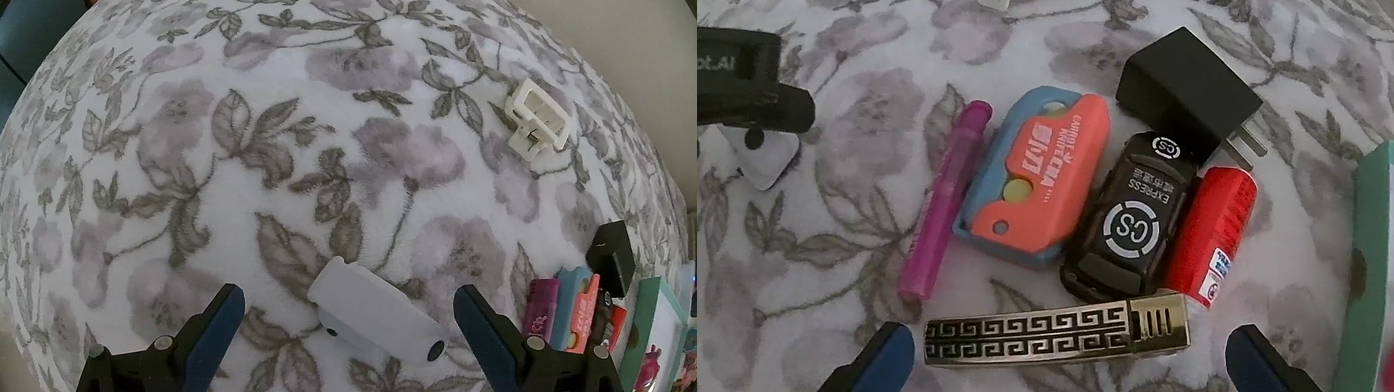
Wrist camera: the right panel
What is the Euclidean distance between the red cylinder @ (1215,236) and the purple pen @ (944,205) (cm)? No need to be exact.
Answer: around 9 cm
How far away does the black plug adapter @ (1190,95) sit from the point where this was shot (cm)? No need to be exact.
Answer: around 14 cm
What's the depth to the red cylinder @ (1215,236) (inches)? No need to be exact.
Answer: around 5 in
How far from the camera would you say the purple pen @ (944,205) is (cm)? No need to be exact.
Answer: around 13 cm
